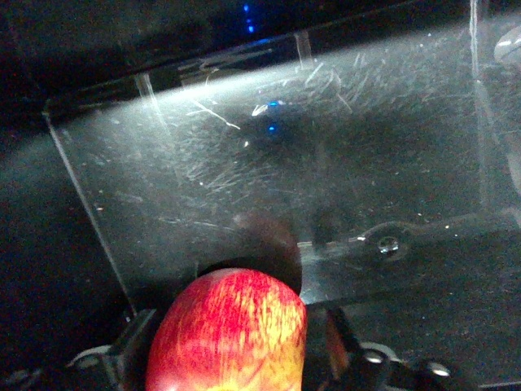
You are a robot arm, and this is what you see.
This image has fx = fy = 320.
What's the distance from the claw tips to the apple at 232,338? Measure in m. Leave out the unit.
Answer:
0.04
